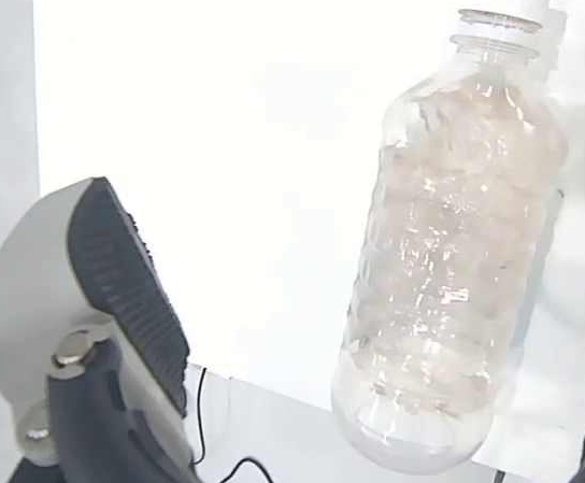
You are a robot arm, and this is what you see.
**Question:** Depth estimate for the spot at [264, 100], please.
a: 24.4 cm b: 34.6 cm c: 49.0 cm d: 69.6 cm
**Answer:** a

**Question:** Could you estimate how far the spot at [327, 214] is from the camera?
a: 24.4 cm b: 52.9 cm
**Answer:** a

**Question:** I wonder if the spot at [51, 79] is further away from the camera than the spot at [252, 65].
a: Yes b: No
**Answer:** a

